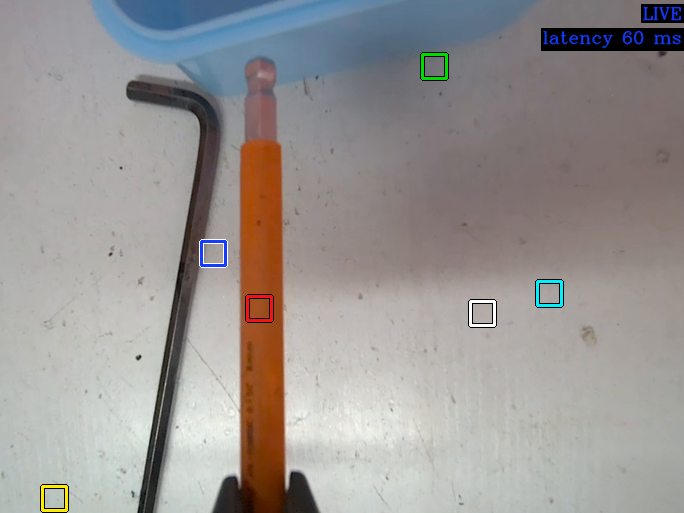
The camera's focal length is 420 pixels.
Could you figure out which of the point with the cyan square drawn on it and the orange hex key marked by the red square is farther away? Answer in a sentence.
That's the point with the cyan square drawn on it.
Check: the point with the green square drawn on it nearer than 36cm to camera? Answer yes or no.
Yes
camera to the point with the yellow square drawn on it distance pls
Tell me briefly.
Approximately 19.4cm.
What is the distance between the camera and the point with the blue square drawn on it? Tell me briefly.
Depth: 18.7cm.
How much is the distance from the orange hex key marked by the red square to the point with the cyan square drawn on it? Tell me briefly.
Approximately 14.9cm.
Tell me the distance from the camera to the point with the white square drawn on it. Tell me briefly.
Around 19.3cm.
